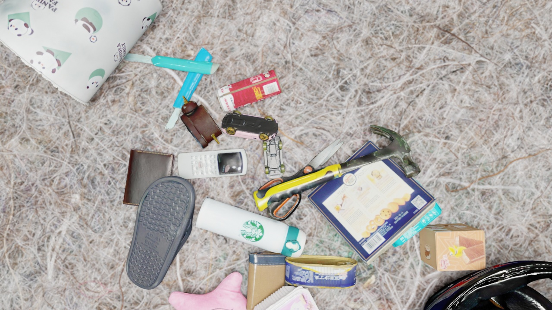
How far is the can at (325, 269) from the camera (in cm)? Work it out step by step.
Opposite edges: (285, 270), (356, 273)
Physical span across the line of sight ~ 14.6 cm
Apparent span = sqrt((356 - 285)**2 + (273 - 270)**2) = 71 px
Focal length ~ 400 px
Distance = focal length * physical span / apparent span = 400 * 14.6 / 71 = 82.3 cm
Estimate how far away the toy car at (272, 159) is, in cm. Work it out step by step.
Opposite edges: (271, 137), (276, 178)
Physical span across the line of sight ~ 8.7 cm
Apparent span = sqrt((276 - 271)**2 + (178 - 137)**2) = 41 px
Distance = focal length * physical span / apparent span = 400 * 8.7 / 41 = 84.9 cm
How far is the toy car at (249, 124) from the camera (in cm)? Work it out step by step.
Opposite edges: (222, 121), (278, 131)
Physical span across the line of sight ~ 12.0 cm
Apparent span = sqrt((278 - 222)**2 + (131 - 121)**2) = 57 px
Distance = focal length * physical span / apparent span = 400 * 12.0 / 57 = 84.2 cm
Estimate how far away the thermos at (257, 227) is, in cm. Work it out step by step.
Opposite edges: (199, 211), (304, 245)
Physical span across the line of sight ~ 23.1 cm
Apparent span = sqrt((304 - 199)**2 + (245 - 211)**2) = 110 px
Distance = focal length * physical span / apparent span = 400 * 23.1 / 110 = 84.0 cm
